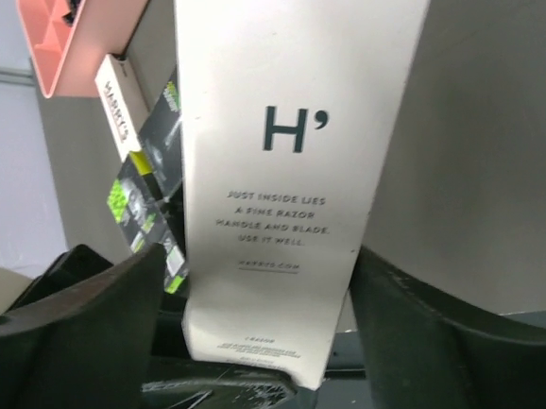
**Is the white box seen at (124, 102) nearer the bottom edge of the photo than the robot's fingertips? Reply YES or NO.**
NO.

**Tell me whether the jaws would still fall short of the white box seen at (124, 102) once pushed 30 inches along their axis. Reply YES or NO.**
NO.

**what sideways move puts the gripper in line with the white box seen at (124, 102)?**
Left by 7.4 inches.

